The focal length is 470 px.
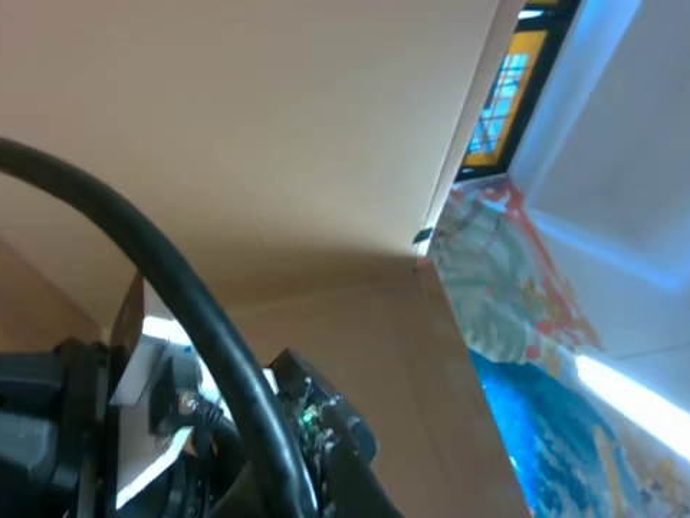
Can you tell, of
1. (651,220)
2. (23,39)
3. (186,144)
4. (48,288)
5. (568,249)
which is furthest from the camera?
(568,249)

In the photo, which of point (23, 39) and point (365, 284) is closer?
point (23, 39)

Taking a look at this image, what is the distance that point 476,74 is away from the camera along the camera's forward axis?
2.137 feet

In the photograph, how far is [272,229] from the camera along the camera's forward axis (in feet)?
2.739

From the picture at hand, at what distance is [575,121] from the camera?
269.6cm

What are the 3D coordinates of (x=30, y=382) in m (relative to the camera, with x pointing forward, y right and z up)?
(0.160, -0.114, -0.045)

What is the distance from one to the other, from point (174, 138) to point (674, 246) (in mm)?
2661

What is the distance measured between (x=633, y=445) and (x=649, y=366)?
45.5 cm

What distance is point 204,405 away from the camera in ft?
0.519

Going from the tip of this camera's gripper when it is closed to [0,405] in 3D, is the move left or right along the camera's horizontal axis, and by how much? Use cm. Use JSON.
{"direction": "left", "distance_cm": 11.7}

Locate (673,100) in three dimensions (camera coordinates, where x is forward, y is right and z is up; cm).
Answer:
(221.6, 149.7, 72.7)

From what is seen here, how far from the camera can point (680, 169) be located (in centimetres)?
231.4

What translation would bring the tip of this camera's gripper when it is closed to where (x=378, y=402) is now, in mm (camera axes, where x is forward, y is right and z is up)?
(844, 73, -252)

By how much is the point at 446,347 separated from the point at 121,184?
0.710 meters

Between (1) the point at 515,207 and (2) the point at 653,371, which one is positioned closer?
(2) the point at 653,371

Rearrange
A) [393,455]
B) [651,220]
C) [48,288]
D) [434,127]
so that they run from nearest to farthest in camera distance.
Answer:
[434,127]
[48,288]
[393,455]
[651,220]

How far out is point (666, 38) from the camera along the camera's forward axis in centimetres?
215.5

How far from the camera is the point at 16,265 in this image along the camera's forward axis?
717 mm

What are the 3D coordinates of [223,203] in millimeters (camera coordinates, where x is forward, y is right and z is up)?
(742, -197, 89)

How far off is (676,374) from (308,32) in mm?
2795

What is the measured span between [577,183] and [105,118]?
2845 mm

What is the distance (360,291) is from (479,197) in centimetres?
234.1

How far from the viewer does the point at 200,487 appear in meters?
0.206

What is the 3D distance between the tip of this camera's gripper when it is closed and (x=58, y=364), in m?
0.130

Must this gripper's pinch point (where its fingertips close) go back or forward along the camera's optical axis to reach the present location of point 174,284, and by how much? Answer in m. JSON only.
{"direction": "back", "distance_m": 0.021}

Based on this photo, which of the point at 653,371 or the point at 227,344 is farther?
the point at 653,371

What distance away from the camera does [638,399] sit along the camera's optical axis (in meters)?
2.526
